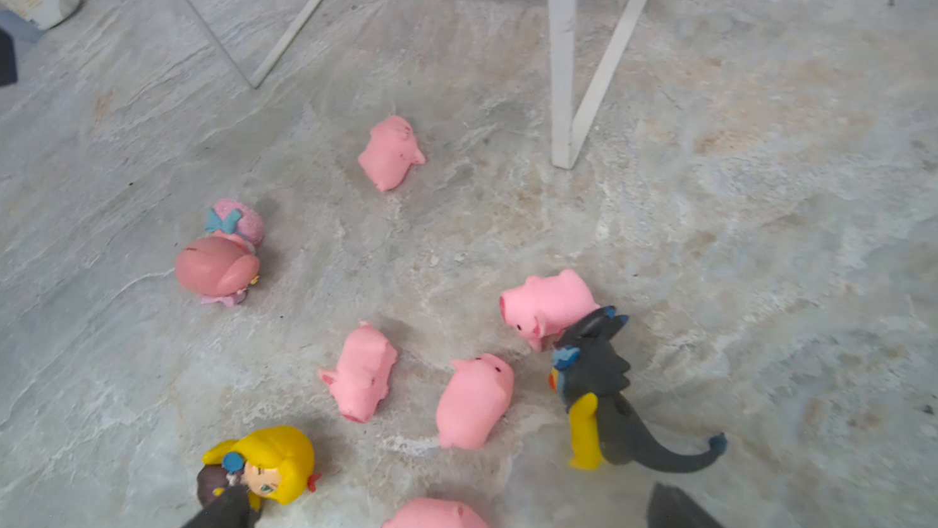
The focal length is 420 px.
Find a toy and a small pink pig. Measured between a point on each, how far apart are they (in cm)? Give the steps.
Toy: at (478, 395), depth ≈ 20.5 cm
Small pink pig: at (355, 382), depth ≈ 21.7 cm
Gap across the image ≈ 6.2 cm
Depth gap = 21.7 - 20.5 = 1.2 cm
Total distance = sqrt(gap across the image^2 + depth gap^2) = sqrt(6.2^2 + 1.2^2) = 6.3 cm
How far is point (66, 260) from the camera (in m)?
0.34
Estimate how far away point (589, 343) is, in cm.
18.9
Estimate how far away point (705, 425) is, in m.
0.20
